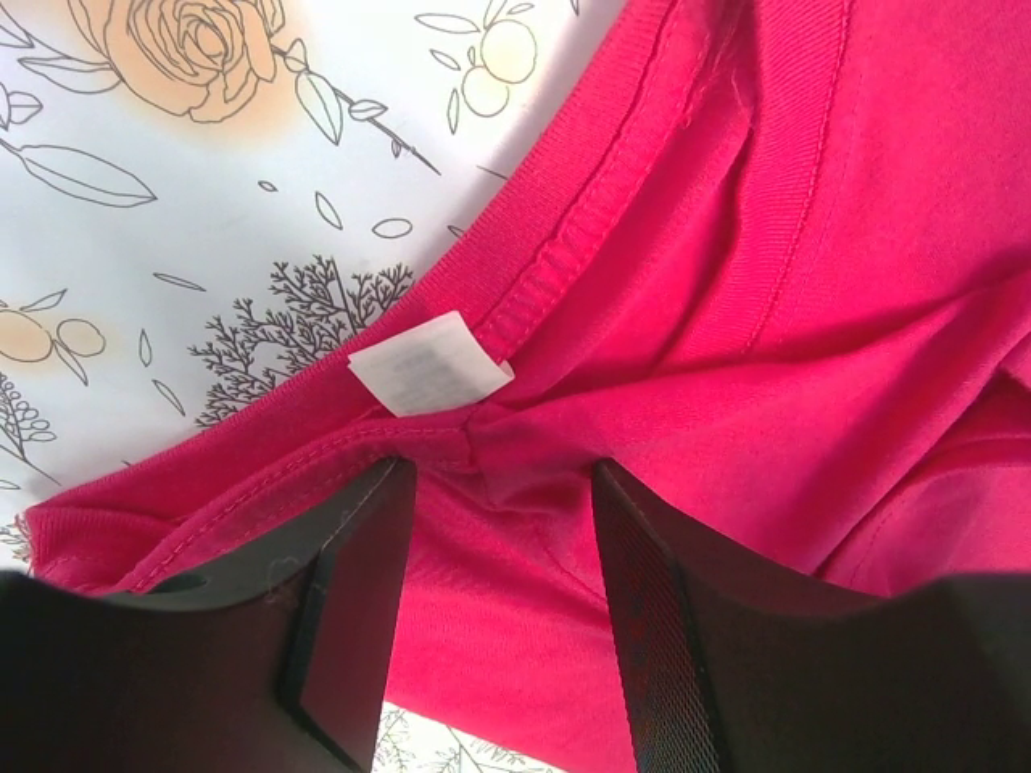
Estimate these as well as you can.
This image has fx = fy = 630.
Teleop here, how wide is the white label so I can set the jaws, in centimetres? approx. 2.5 cm
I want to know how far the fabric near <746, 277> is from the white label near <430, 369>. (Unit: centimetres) approx. 6.9 cm
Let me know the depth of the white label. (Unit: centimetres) approx. 13.1 cm
